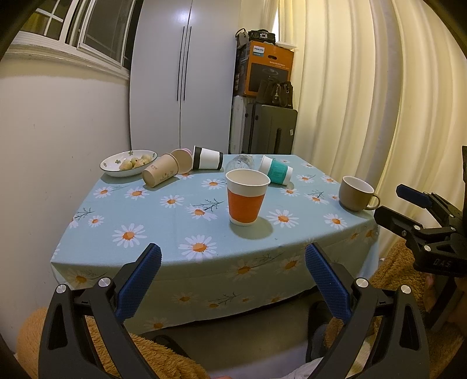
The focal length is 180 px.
Which half of a non-mirrored copy of this photo contains the tan mug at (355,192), right or left?
Answer:
Right.
Which way should a wrist camera swing, left or right, to re-center its view from the teal-sleeved cup at (279,173) to the brown paper cup at (164,167)?
Answer:
Left.
Should a person facing the camera turn right to look at the tan mug?
Answer:
No.
